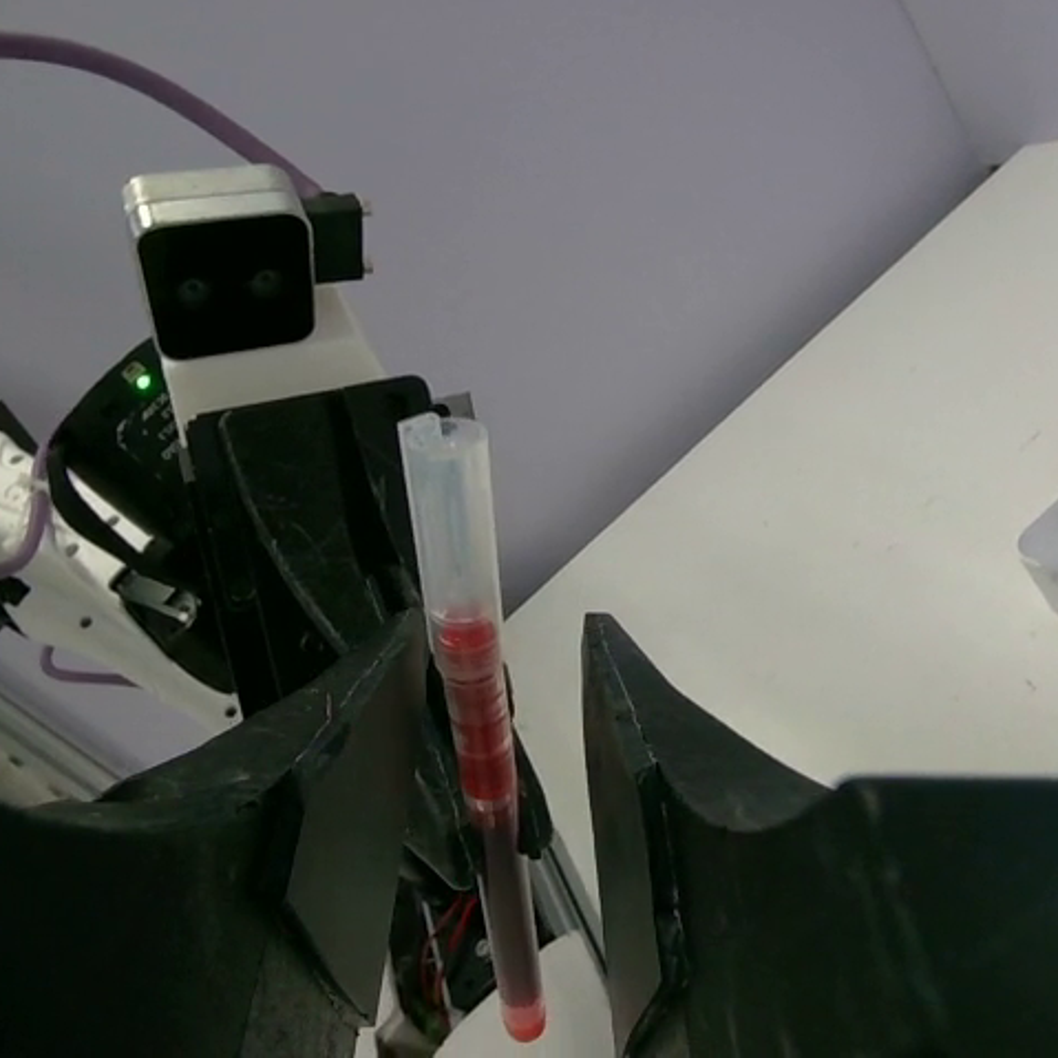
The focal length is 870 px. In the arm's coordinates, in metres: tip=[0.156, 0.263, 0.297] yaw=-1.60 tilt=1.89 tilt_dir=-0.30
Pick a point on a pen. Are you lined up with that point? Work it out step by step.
Pen: pixel (442, 449)
Spot straight below the gripper: below the image
Error right in the image ~ 0.021 m
Error up in the image ~ -0.017 m, ignoring height (the point only appears above the landing spot because of the viewpoint)
Image right, in the arm's axes = (cos(yaw), sin(yaw)) = (cos(-1.60), sin(-1.60)) = (-0.029, -1.000)
Image up, in the arm's axes = (-sin(yaw), cos(yaw)) = (1.000, -0.029)
Move = error right * image right + error up * image up = 0.021 * (-0.029, -1.000) + (-0.017) * (1.000, -0.029) = (-0.018, -0.021) m
Target = tip + move = (0.156, 0.263) + (-0.018, -0.021) = (0.138, 0.242) m
Length of the move = sqrt((-0.018)**2 + (-0.021)**2) = 0.028 m
Lined up (within 0.02 m)? 0.028 >= 0.02, so no
